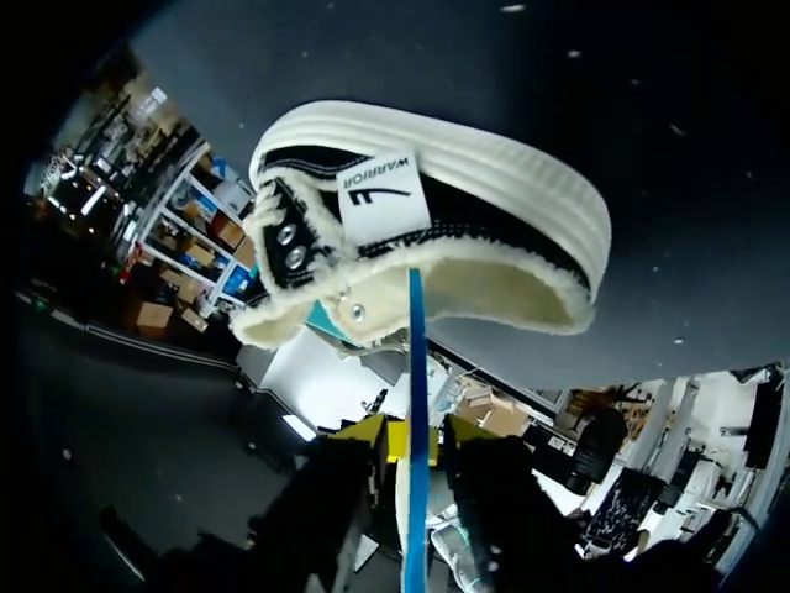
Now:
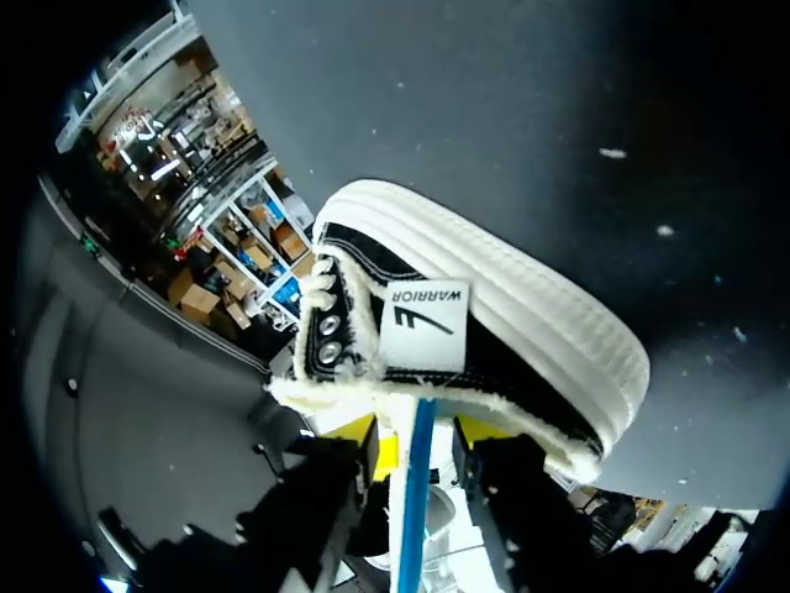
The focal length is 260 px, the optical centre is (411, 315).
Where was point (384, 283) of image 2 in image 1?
[333, 177]
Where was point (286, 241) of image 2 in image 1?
[224, 231]
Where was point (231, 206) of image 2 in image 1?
[163, 212]
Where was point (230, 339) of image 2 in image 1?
[192, 347]
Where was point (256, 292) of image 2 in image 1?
[205, 291]
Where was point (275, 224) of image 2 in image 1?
[210, 217]
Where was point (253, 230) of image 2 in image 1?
[189, 229]
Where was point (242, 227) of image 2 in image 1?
[178, 230]
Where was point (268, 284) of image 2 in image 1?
[215, 279]
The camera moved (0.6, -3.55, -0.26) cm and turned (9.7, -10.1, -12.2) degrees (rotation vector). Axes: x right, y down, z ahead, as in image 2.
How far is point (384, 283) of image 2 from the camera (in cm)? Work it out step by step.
Match in image 1: (333, 177)
Lens distortion: too large to triangulate
Depth by eye: about 12.2 cm
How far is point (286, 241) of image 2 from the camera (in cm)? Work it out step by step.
Match in image 1: (224, 231)
Lens distortion: too large to triangulate
Depth by eye: about 255.2 cm
